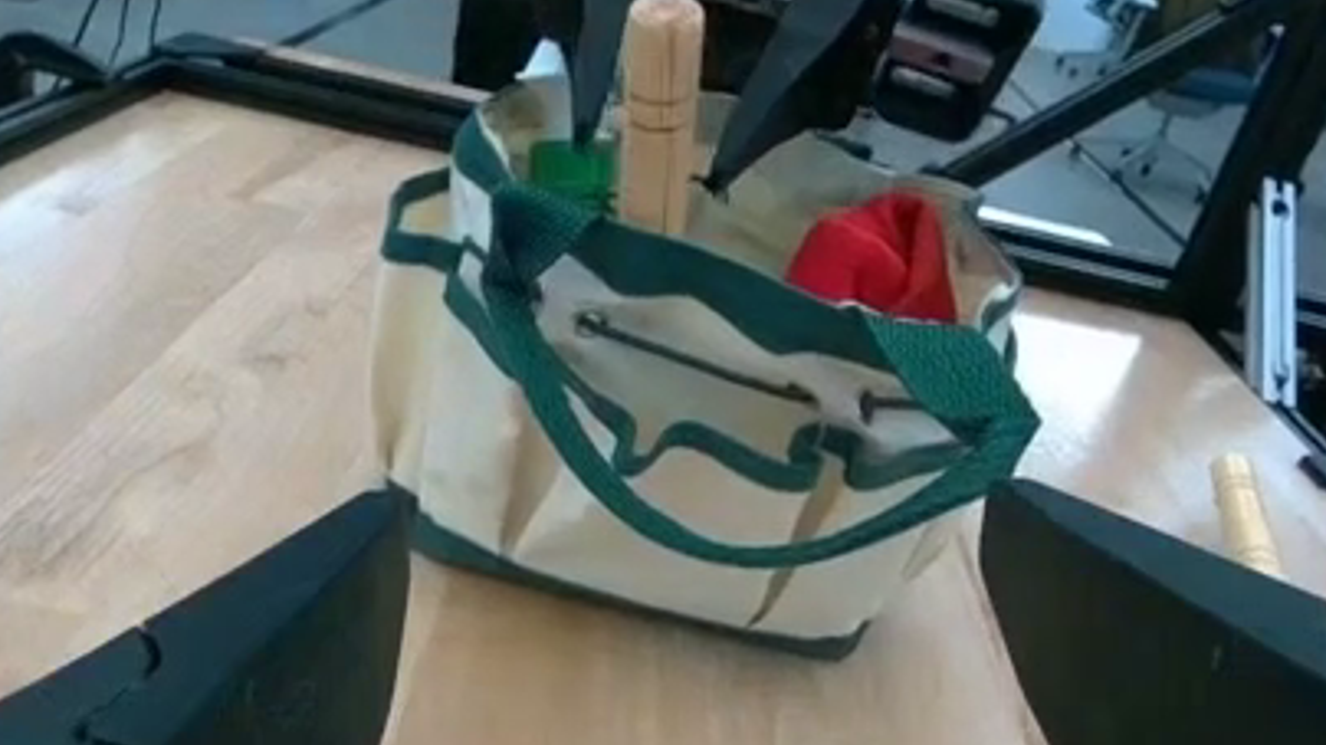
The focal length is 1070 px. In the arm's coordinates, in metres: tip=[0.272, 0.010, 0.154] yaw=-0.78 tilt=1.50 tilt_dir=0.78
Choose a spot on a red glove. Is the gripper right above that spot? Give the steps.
Red glove: at (877, 254)
Where the gripper would land: below the picture
Offset right in the picture ≈ 0.075 m
Offset up in the picture ≈ 0.187 m
Picture right, in the arm's axes = (cos(yaw), sin(yaw)) = (cos(-0.78), sin(-0.78)) = (0.711, -0.703)
Picture up, in the arm's axes = (-sin(yaw), cos(yaw)) = (0.703, 0.711)
Move = offset right × picture right + offset up × picture up = 0.075 × (0.711, -0.703) + 0.187 × (0.703, 0.711) = (0.185, 0.080) m
Target = tip + move = (0.272, 0.010) + (0.185, 0.080) = (0.457, 0.090) m
Length of the move = √(0.185² + 0.080²) = 0.202 m
Lined up (within 0.02 m)? 0.202 ≥ 0.02, so no
